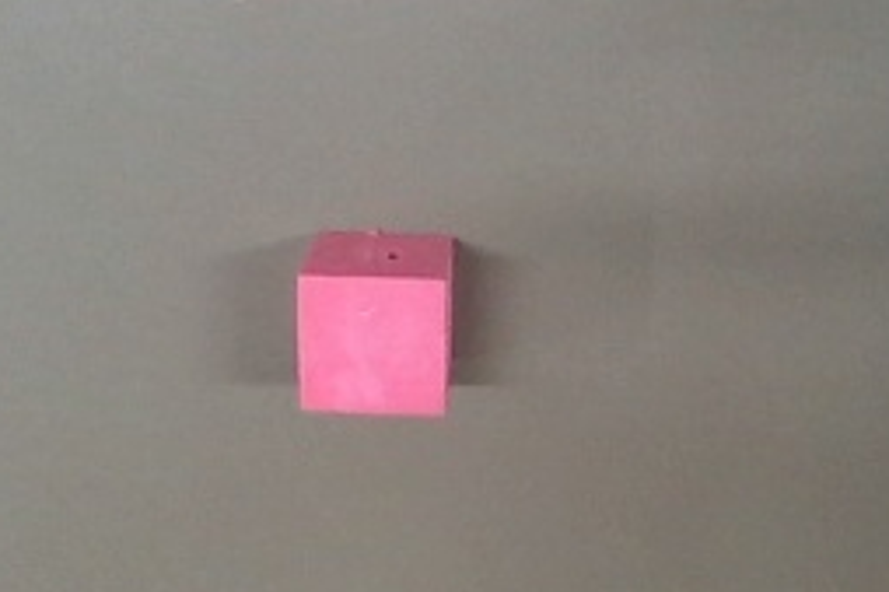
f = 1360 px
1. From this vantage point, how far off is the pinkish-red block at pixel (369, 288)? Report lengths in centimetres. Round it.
Roughly 54 cm.
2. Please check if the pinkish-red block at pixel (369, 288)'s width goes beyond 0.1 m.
nope
